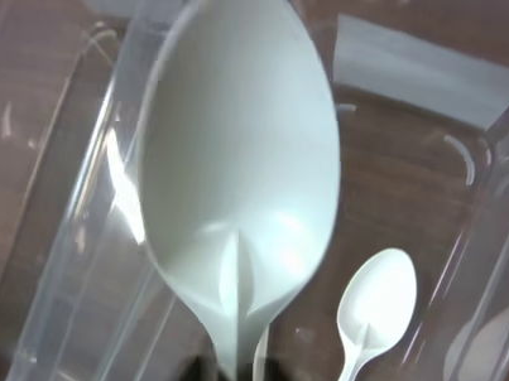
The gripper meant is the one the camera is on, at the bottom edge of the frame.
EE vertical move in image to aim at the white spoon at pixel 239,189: Up
